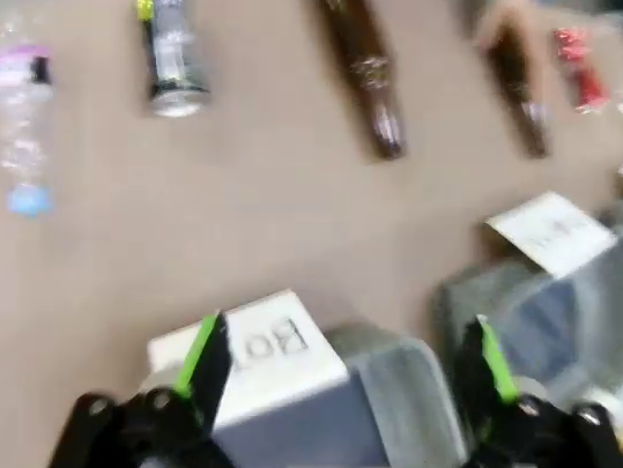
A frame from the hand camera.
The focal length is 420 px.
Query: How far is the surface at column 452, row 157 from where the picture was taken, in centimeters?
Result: 44.8 centimeters
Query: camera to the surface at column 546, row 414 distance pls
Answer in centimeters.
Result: 8.7 centimeters
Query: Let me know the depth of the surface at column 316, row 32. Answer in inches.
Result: 16.5 inches
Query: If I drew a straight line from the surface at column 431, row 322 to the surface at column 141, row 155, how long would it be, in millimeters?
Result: 328 millimeters
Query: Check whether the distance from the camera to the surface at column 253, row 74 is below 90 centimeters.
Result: yes
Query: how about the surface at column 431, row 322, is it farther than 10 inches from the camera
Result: yes
